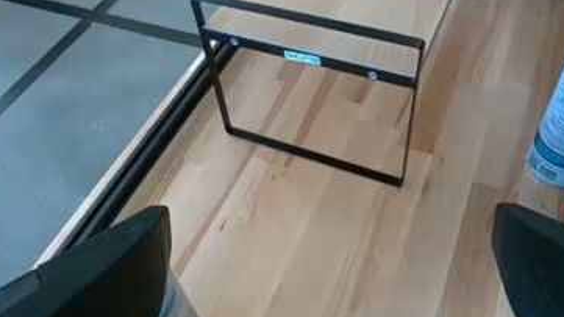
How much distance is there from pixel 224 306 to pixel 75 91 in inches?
67.11

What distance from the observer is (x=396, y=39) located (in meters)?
0.38

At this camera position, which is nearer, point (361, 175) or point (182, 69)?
point (361, 175)

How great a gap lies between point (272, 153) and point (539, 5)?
0.41 metres

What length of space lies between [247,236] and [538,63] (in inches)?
15.68

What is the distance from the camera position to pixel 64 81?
197.7cm

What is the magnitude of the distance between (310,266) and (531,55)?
378 mm

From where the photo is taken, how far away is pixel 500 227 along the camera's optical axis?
4.09 inches

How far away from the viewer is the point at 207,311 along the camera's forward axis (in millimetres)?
444

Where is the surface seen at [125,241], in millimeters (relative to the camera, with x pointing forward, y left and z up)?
(88, 27, -14)

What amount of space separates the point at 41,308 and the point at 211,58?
441 millimetres

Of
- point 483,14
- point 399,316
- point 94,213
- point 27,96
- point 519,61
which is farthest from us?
point 27,96

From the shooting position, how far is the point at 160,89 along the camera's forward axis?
6.210 feet

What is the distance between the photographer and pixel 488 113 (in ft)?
1.80

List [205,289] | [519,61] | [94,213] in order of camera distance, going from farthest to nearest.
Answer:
1. [519,61]
2. [94,213]
3. [205,289]

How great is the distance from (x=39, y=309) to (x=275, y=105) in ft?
1.74

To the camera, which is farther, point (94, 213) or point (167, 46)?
point (167, 46)

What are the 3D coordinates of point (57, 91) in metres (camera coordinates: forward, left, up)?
(1.941, 0.865, 0.259)

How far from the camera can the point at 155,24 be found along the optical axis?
215.4 cm

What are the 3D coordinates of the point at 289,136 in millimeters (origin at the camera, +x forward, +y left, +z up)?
(556, -9, 24)

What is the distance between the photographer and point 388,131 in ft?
1.80

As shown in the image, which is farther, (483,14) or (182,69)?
(182,69)

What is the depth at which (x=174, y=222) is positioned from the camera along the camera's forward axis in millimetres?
502
